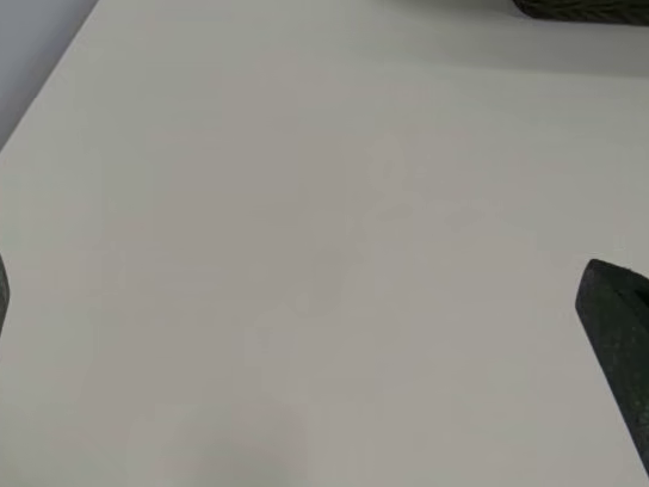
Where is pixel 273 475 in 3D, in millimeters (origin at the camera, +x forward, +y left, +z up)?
(261, 18, -80)

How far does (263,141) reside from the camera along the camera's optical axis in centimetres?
38.8

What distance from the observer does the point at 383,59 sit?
0.435m

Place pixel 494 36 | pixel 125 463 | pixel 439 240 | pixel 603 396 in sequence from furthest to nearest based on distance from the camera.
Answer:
pixel 494 36 → pixel 439 240 → pixel 603 396 → pixel 125 463

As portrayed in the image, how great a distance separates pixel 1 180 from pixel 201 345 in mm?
151

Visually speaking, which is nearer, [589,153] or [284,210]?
[284,210]

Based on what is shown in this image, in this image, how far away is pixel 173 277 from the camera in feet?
1.068

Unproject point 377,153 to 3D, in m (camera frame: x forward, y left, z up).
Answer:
(0.380, -0.024, 0.043)

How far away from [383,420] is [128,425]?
9.3 centimetres

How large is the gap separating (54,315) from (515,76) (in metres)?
0.264

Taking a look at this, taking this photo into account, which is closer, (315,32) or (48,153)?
(48,153)

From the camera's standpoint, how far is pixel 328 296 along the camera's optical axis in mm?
318

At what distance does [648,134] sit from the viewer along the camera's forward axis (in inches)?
15.19

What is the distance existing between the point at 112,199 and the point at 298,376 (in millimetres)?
135

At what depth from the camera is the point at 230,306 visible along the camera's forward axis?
31.5 centimetres

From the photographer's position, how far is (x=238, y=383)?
288mm

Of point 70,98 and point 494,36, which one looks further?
point 494,36

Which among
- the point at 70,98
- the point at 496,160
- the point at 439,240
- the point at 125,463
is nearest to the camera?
the point at 125,463

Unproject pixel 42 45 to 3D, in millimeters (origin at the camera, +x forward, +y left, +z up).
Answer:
(448, 168, 117)

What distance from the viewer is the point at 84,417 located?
276 mm

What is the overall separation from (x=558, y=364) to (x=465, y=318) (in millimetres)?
38

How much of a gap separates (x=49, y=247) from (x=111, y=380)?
0.274 ft

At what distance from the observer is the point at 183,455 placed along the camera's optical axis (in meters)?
0.266
